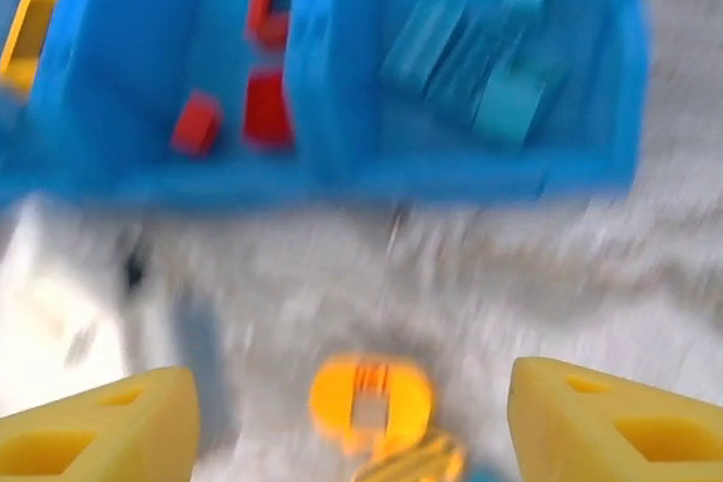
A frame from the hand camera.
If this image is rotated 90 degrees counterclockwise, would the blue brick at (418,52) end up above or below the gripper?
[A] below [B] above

[B] above

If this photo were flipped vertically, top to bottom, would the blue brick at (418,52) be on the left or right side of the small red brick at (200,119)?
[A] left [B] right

[B] right

